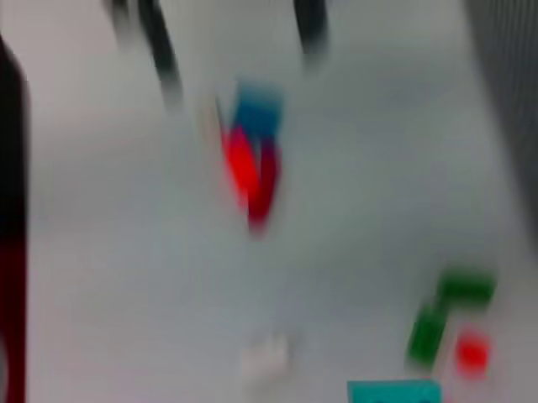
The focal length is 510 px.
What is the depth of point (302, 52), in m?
0.414
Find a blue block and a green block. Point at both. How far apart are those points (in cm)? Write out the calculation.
Blue block: at (387, 390), depth ≈ 32.3 cm
Green block: at (426, 335), depth ≈ 33.7 cm
Difference across the image ≈ 4.2 cm
Depth difference = 33.7 − 32.3 = 1.4 cm
Straight-line distance = √(difference across the image² + depth difference²) = √(4.2² + 1.4²) = 4.4 cm
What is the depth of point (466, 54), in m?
0.412
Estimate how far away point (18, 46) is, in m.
0.422
